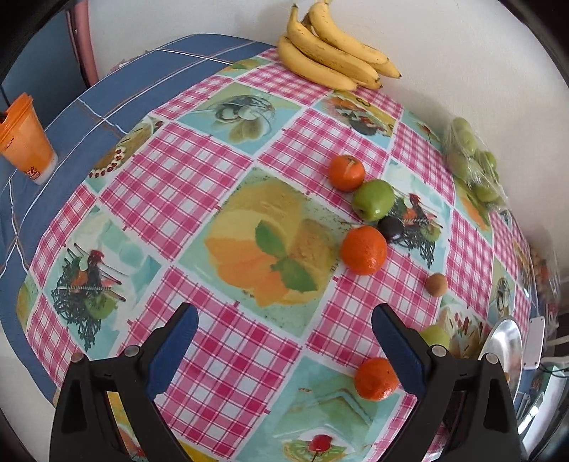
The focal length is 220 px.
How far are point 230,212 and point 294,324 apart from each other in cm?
10.8

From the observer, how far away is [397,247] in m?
0.204

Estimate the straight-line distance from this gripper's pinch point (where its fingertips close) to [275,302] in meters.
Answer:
0.038

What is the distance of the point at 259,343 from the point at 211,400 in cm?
6.3

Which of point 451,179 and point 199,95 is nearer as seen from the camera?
point 199,95

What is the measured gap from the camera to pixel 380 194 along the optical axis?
0.183 meters

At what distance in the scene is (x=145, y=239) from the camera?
163 millimetres

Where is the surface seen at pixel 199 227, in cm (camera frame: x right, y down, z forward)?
(-7.2, -1.4, 17.6)

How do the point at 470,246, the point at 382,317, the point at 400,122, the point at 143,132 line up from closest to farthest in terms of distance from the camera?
1. the point at 382,317
2. the point at 143,132
3. the point at 470,246
4. the point at 400,122

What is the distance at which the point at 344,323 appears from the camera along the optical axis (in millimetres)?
169

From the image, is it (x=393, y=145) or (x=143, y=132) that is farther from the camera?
(x=393, y=145)

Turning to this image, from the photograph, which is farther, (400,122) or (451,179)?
(400,122)

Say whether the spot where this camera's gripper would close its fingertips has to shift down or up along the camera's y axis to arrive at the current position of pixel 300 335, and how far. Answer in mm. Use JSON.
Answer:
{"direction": "down", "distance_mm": 36}

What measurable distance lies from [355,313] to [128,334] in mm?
191

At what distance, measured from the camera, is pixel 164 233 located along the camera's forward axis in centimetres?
16.8

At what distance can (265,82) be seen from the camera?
0.867ft

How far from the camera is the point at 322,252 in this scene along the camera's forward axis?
0.615ft

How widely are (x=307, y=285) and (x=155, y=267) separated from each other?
12.7 centimetres

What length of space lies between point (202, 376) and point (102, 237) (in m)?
0.153

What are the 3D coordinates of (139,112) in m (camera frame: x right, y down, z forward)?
(-0.198, -0.182, 0.211)

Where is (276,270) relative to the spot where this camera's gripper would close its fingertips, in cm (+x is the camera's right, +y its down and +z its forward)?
(-0.6, -1.3, 4.5)

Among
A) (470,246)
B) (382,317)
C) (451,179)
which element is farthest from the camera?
(451,179)

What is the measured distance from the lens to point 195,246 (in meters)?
0.170

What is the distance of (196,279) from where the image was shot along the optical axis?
161mm

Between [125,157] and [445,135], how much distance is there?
492 millimetres

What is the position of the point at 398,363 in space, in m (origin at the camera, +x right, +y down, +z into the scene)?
(0.050, 0.052, 0.076)

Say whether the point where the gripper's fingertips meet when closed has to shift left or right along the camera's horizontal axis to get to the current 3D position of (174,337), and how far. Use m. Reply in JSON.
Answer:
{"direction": "left", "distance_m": 0.046}
